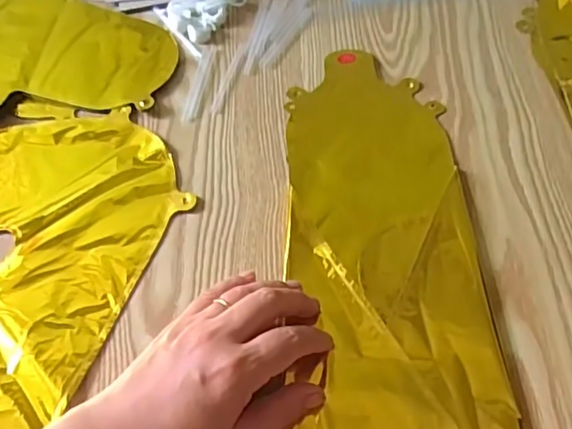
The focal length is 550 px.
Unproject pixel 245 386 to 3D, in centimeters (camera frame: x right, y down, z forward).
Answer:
(-2.1, 8.8, 28.0)

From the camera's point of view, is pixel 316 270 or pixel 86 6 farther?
pixel 86 6

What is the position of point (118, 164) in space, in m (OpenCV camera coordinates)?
(-0.130, -0.039, 0.423)

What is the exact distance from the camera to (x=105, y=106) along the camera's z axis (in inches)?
17.76

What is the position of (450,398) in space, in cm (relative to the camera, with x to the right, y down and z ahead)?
(9.4, 10.5, 31.5)

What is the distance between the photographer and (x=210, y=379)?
0.275 metres

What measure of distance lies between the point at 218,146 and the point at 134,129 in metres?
0.072

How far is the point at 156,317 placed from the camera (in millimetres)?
354

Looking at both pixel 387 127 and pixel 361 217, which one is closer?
pixel 361 217

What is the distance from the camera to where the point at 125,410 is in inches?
10.63

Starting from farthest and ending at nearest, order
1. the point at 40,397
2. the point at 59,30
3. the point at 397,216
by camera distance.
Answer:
the point at 59,30 → the point at 397,216 → the point at 40,397

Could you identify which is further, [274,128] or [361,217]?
[274,128]

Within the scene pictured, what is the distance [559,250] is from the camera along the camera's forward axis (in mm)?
373

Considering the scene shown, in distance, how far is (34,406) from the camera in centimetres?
31.9

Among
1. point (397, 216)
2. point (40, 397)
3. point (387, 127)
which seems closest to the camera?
point (40, 397)

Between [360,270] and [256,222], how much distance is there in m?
0.082

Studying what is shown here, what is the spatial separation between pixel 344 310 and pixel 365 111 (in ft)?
0.575

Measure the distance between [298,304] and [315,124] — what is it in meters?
0.169

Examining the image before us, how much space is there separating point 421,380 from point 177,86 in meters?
0.306

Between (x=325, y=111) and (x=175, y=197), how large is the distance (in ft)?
0.461

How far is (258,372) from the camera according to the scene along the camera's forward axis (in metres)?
0.283

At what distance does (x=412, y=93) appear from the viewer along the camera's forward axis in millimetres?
456

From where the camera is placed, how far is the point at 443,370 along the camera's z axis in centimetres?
32.5
